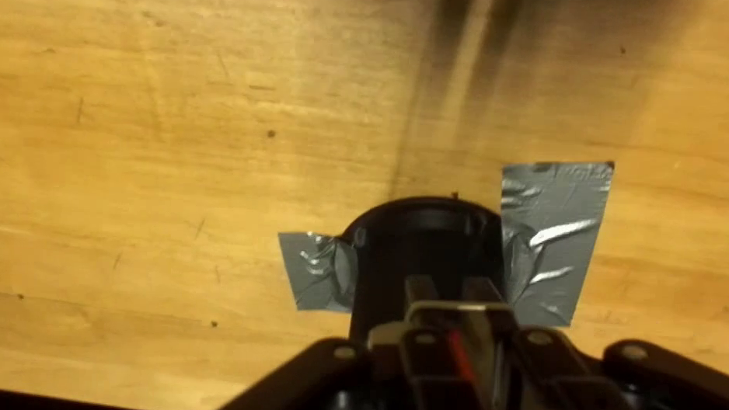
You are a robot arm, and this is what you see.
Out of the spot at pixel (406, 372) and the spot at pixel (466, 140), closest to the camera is the spot at pixel (406, 372).
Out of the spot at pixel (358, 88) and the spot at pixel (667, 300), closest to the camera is the spot at pixel (358, 88).
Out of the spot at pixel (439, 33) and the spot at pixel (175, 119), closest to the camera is the spot at pixel (439, 33).
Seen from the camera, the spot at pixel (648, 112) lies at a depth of 24.5 cm.
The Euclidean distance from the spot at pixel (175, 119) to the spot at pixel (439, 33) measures 12.8 cm.
